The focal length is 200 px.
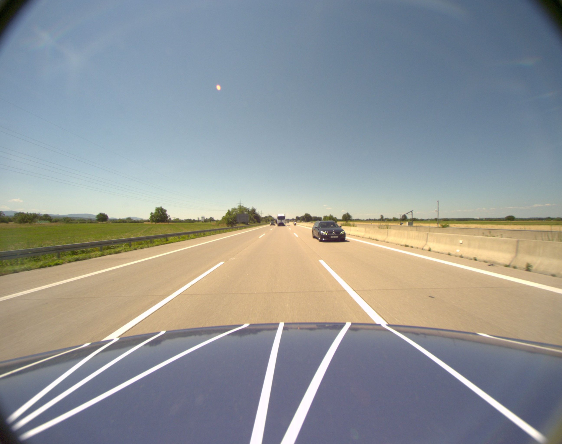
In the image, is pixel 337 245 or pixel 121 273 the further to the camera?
pixel 337 245

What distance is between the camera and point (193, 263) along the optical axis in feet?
27.6

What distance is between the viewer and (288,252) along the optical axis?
10.6m

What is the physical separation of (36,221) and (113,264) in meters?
116

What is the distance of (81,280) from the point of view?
6.19 m

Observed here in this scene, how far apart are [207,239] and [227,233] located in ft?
33.1

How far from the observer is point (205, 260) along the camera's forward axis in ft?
28.6

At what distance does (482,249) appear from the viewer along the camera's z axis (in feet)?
21.9

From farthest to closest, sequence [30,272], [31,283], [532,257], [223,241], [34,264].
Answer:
[223,241] > [34,264] > [30,272] > [31,283] > [532,257]

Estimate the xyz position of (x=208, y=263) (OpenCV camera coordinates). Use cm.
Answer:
(-302, 159, 806)

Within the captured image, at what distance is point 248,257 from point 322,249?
165 inches

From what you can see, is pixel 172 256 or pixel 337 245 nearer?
pixel 172 256

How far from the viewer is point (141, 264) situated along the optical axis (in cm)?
851

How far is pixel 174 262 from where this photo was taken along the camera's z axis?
8631 millimetres

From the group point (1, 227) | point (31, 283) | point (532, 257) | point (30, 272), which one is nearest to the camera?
point (532, 257)

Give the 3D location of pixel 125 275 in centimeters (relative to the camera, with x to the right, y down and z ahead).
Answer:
(-527, 172, 665)

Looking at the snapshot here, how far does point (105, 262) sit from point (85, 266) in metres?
0.89

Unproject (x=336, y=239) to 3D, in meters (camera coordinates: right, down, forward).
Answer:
(4.46, 1.26, 16.25)

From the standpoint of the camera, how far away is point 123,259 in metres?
9.72

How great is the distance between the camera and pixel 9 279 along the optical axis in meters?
6.55

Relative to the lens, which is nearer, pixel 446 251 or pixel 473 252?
pixel 473 252

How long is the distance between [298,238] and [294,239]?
72cm

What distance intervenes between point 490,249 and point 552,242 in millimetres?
2227
